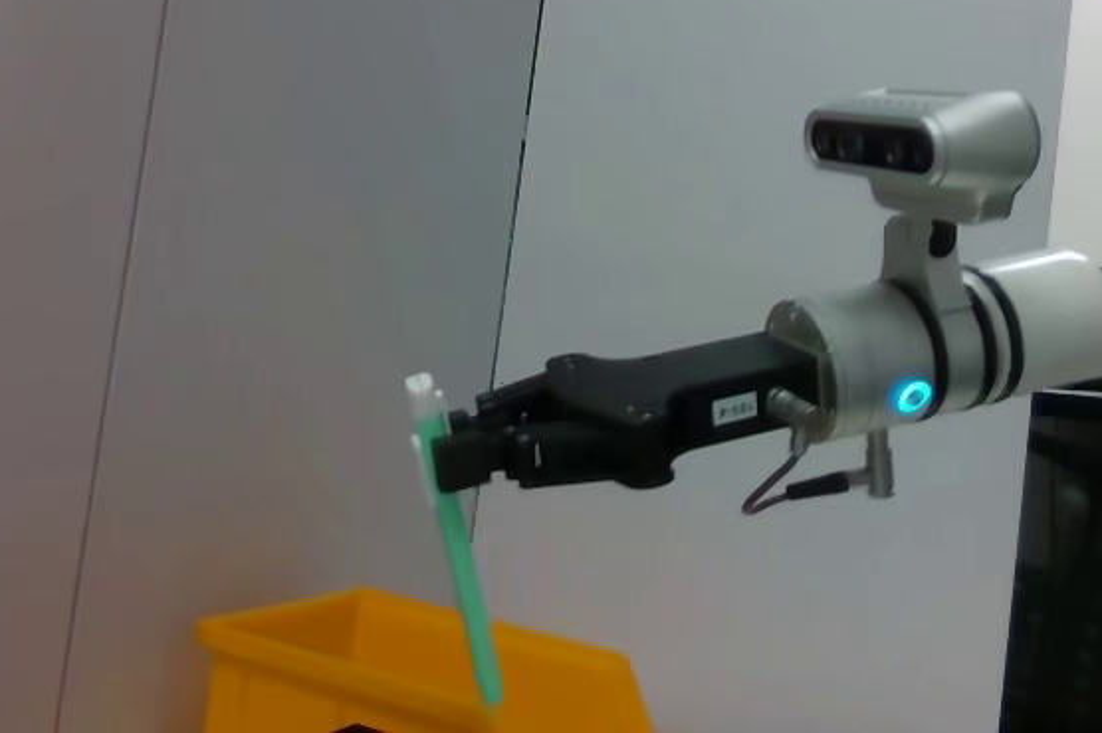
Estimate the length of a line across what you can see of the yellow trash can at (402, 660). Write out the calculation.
True span ≈ 21.6 cm
Opposite edges: (211, 660), (629, 660)
Span in pixels = 629 - 211 = 418 px
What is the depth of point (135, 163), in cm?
58.0
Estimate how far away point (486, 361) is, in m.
0.94
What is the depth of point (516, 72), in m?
0.94
